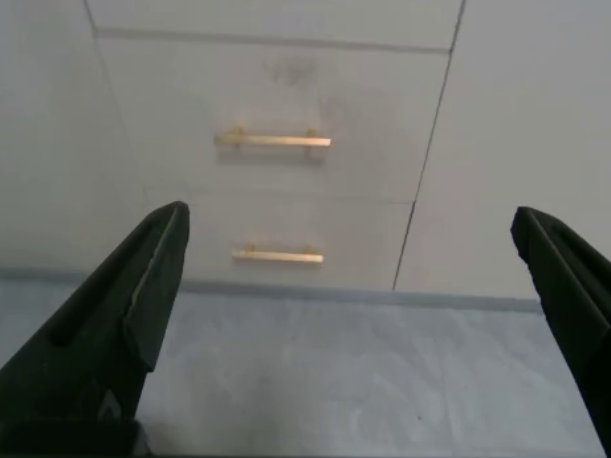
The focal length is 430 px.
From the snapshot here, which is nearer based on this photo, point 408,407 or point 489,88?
point 489,88

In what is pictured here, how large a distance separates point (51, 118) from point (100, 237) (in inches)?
9.56

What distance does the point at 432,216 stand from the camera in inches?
27.63

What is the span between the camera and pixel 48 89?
555 mm

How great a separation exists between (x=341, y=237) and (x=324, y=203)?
0.288 feet

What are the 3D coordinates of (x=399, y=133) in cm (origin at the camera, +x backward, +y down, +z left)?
(-58.7, -13.2, -12.9)

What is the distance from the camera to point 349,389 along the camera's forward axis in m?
0.756

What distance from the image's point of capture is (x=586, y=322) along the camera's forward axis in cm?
9.1

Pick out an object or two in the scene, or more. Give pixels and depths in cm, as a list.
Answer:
- bottom drawer (297,229): 73.6 cm

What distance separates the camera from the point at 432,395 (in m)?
0.755

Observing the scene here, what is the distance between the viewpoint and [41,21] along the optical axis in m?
0.492

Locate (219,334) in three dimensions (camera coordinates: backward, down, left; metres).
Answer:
(-0.822, 0.198, 0.161)

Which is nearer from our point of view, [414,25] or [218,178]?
[414,25]

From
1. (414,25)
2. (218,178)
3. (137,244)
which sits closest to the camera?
(137,244)

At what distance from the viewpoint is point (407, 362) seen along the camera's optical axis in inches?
31.34

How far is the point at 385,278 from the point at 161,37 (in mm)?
557

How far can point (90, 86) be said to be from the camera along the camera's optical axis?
54.8cm

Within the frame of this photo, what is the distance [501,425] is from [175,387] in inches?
22.09
